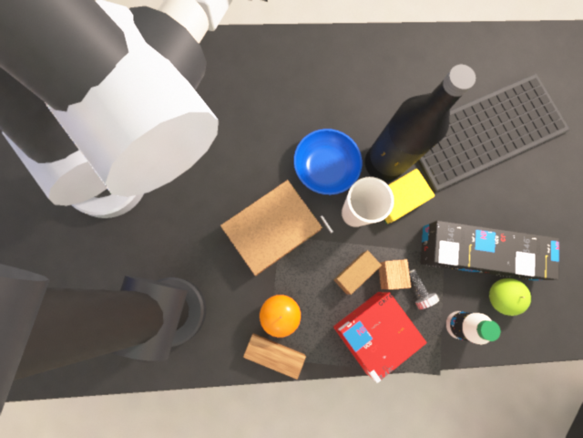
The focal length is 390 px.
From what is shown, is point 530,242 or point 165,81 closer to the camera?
point 165,81

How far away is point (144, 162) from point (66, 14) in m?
0.11

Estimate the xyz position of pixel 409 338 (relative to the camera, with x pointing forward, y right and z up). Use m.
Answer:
(0.609, 0.185, -0.186)

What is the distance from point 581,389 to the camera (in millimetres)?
1396

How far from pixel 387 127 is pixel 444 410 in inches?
46.32

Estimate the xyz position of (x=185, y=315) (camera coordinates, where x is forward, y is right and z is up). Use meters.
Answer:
(0.606, -0.165, -0.150)

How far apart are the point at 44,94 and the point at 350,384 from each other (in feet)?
4.34

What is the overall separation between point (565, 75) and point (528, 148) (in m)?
0.19

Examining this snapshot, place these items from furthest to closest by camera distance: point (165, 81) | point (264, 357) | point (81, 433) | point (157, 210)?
point (81, 433) → point (157, 210) → point (264, 357) → point (165, 81)

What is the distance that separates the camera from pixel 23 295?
0.22 meters

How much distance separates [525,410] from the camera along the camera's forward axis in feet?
4.50

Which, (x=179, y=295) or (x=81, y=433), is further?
(x=81, y=433)

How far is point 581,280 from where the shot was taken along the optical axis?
713 mm

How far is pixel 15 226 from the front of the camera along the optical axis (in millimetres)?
673

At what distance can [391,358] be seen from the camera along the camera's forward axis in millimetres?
602

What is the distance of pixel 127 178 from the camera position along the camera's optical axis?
0.31 m

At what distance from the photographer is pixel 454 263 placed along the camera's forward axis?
0.64m
